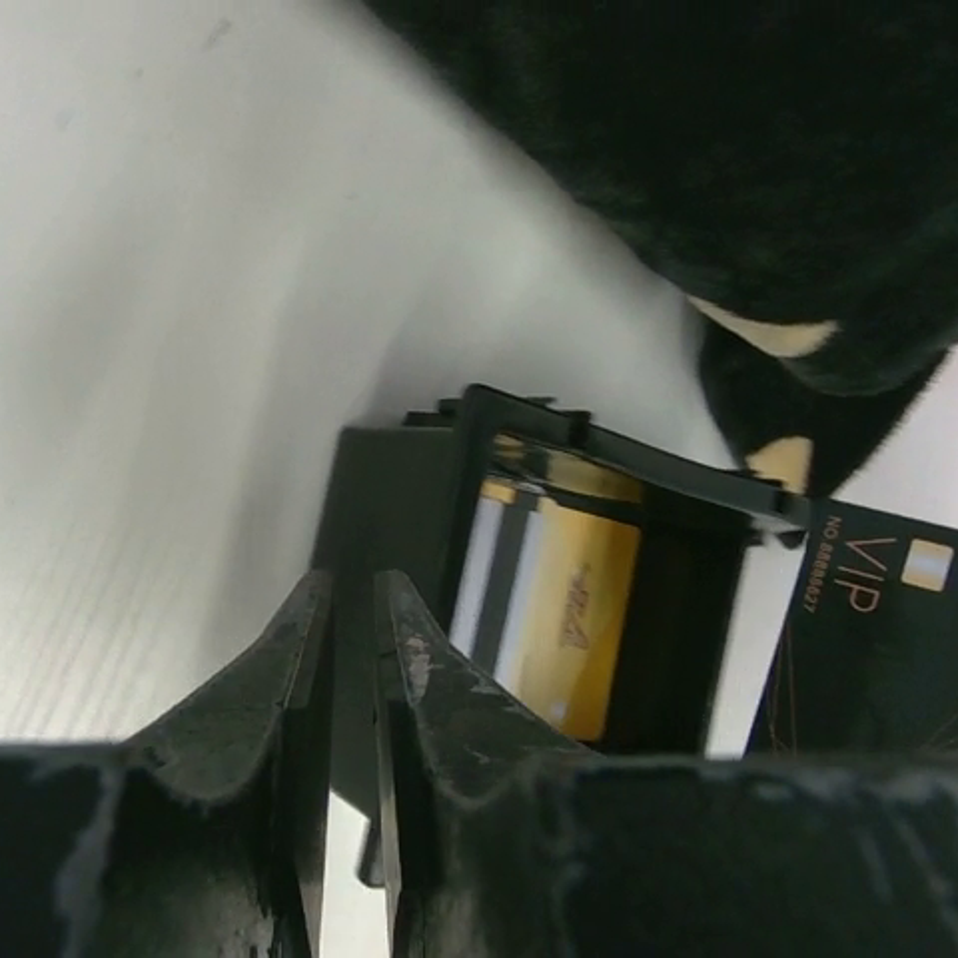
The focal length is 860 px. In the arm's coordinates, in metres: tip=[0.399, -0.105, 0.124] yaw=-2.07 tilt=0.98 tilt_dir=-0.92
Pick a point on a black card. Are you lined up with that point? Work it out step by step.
Black card: pixel (925, 613)
Going straight down, the gripper lands at: (153, 540)
Offset right in the picture ~ 0.147 m
Offset up in the picture ~ -0.017 m
Picture right, in the arm's axes = (cos(yaw), sin(yaw)) = (cos(-2.07), sin(-2.07)) = (-0.479, -0.878)
Picture up, in the arm's axes = (-sin(yaw), cos(yaw)) = (0.878, -0.479)
Move = offset right * picture right + offset up * picture up = 0.147 * (-0.479, -0.878) + (-0.017) * (0.878, -0.479) = (-0.085, -0.121) m
New position = tip + move = (0.399, -0.105) + (-0.085, -0.121) = (0.314, -0.226) m
Length of the move = sqrt((-0.085)**2 + (-0.121)**2) = 0.148 m
Lined up (within 0.02 m)? 0.148 >= 0.02, so no
